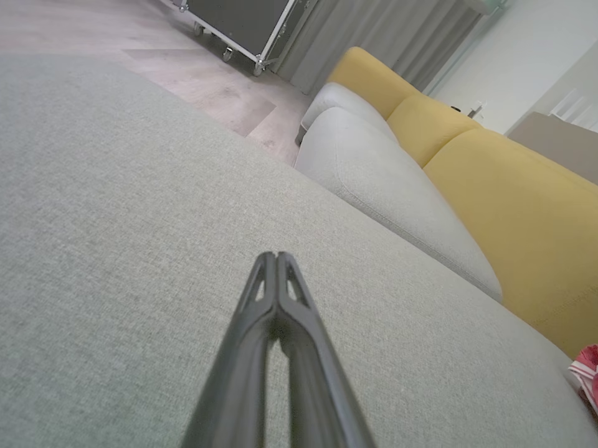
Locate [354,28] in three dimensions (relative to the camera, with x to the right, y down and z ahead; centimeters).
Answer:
(55.4, -198.5, 317.8)

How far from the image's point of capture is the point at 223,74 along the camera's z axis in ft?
6.893

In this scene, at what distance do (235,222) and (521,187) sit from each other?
1.094 meters

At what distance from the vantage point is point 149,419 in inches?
4.90

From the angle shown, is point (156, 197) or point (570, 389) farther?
point (570, 389)

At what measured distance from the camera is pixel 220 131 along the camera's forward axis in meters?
0.393

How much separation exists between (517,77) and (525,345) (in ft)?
7.021

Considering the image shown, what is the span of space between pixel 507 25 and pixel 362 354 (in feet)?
10.596

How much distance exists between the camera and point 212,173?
0.285 metres

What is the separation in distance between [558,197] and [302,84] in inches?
119.05

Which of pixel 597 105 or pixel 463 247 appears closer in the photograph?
pixel 463 247

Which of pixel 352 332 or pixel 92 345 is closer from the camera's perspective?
pixel 92 345

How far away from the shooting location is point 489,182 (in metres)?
1.168

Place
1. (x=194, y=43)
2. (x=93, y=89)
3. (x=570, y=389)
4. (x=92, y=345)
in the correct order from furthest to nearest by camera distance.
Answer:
(x=194, y=43), (x=570, y=389), (x=93, y=89), (x=92, y=345)

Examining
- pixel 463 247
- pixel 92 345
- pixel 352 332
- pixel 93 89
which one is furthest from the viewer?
pixel 463 247

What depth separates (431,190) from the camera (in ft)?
3.457

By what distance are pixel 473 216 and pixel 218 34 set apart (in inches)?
86.99

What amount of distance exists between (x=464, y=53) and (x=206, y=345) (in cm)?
360.8

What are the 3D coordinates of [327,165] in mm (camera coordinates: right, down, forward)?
(70, -147, 785)

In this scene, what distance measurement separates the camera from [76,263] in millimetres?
150

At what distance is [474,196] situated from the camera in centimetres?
118.6

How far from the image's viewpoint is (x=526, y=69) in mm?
1942

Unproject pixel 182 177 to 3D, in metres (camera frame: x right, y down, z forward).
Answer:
(-0.100, -0.040, 0.254)
